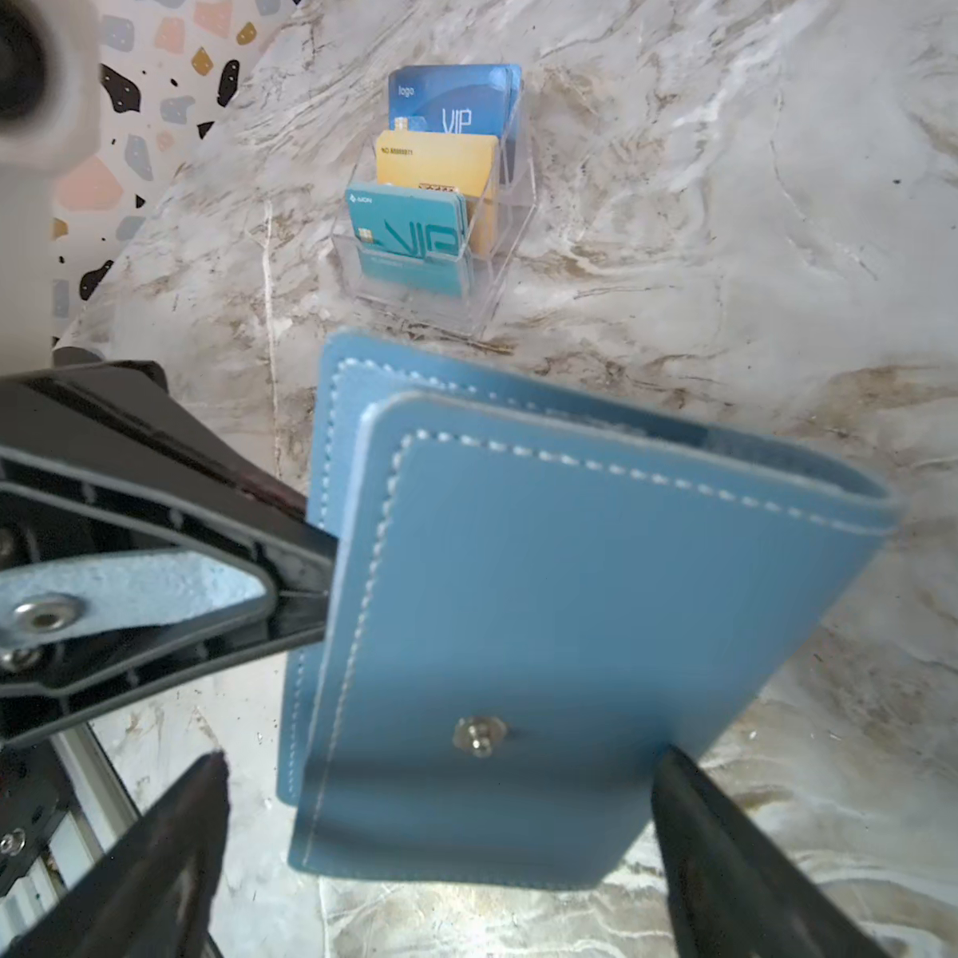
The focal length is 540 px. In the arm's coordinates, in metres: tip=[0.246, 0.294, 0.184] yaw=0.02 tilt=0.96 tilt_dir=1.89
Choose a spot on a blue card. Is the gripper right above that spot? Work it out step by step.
Blue card: pixel (457, 96)
Going straight down, the gripper lands at: (447, 781)
Offset right in the picture ~ -0.030 m
Offset up in the picture ~ 0.327 m
Picture right, in the arm's axes = (cos(yaw), sin(yaw)) = (cos(0.02), sin(0.02)) = (1.000, 0.020)
Picture up, in the arm's axes = (-sin(yaw), cos(yaw)) = (-0.020, 1.000)
Move = offset right * picture right + offset up * picture up = -0.030 * (1.000, 0.020) + 0.327 * (-0.020, 1.000) = (-0.037, 0.326) m
New position = tip + move = (0.246, 0.294) + (-0.037, 0.326) = (0.209, 0.620) m
Distance to move = sqrt((-0.037)**2 + 0.326**2) = 0.328 m
Lined up (within 0.02 m)? 0.328 >= 0.02, so no
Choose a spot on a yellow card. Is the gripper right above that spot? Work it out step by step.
Yellow card: pixel (437, 162)
Going straight down, the gripper lands at: (447, 781)
Offset right in the picture ~ -0.047 m
Offset up in the picture ~ 0.294 m
Picture right, in the arm's axes = (cos(yaw), sin(yaw)) = (cos(0.02), sin(0.02)) = (1.000, 0.020)
Picture up, in the arm's axes = (-sin(yaw), cos(yaw)) = (-0.020, 1.000)
Move = offset right * picture right + offset up * picture up = -0.047 * (1.000, 0.020) + 0.294 * (-0.020, 1.000) = (-0.053, 0.293) m
New position = tip + move = (0.246, 0.294) + (-0.053, 0.293) = (0.193, 0.587) m
Distance to move = sqrt((-0.053)**2 + 0.293**2) = 0.298 m
Lined up (within 0.02 m)? 0.298 >= 0.02, so no
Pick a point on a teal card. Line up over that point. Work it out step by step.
Teal card: pixel (406, 236)
Going straight down, the gripper lands at: (447, 781)
Offset right in the picture ~ -0.076 m
Offset up in the picture ~ 0.272 m
Picture right, in the arm's axes = (cos(yaw), sin(yaw)) = (cos(0.02), sin(0.02)) = (1.000, 0.020)
Picture up, in the arm's axes = (-sin(yaw), cos(yaw)) = (-0.020, 1.000)
Move = offset right * picture right + offset up * picture up = -0.076 * (1.000, 0.020) + 0.272 * (-0.020, 1.000) = (-0.081, 0.270) m
New position = tip + move = (0.246, 0.294) + (-0.081, 0.270) = (0.165, 0.564) m
Distance to move = sqrt((-0.081)**2 + 0.270**2) = 0.282 m
Lined up to begin with (within 0.02 m)? 0.282 >= 0.02, so no
